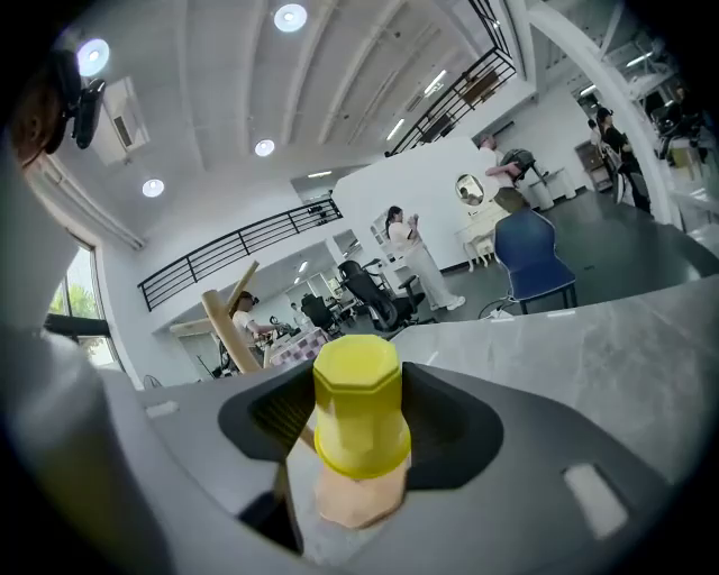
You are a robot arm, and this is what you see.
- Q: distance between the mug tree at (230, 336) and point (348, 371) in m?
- 0.15 metres
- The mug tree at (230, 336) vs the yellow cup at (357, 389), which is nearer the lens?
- the yellow cup
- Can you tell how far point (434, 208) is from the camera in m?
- 3.00 metres
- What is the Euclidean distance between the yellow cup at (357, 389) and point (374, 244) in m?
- 4.76 metres
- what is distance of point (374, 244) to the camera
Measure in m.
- 4.71 metres
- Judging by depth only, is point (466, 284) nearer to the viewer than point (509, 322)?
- no
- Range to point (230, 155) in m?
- 3.90 metres
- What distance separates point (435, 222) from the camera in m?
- 3.13 metres
